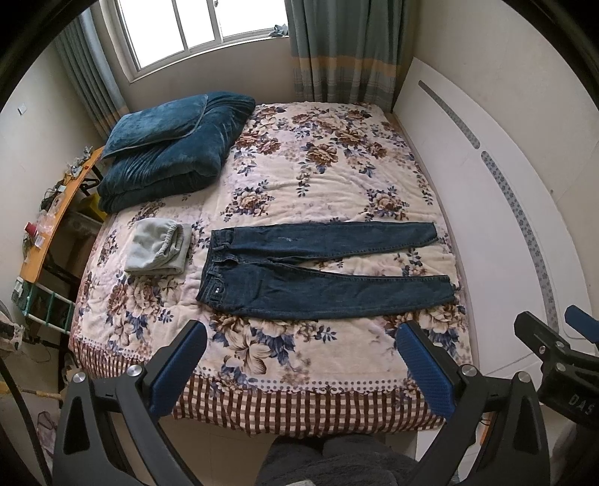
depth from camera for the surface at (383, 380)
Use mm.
557
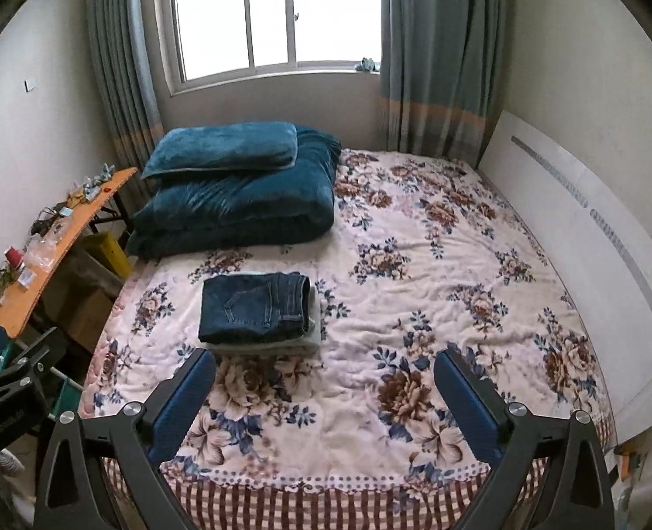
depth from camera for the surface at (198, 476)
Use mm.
405
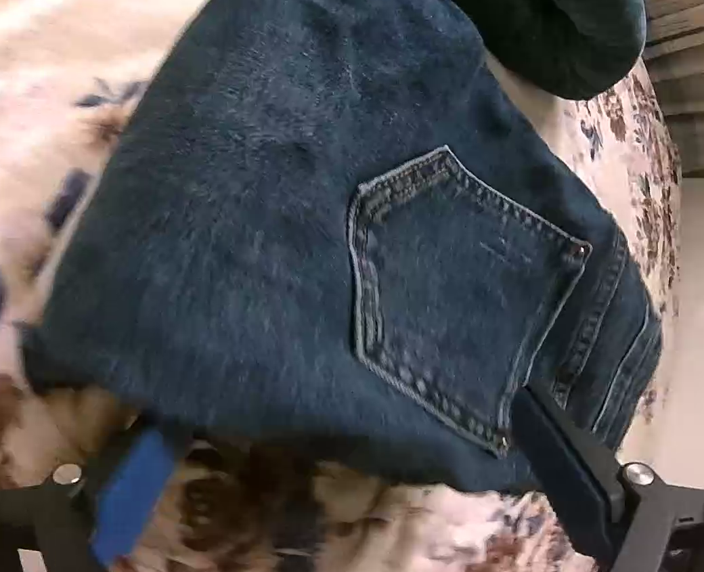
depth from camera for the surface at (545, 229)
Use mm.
168
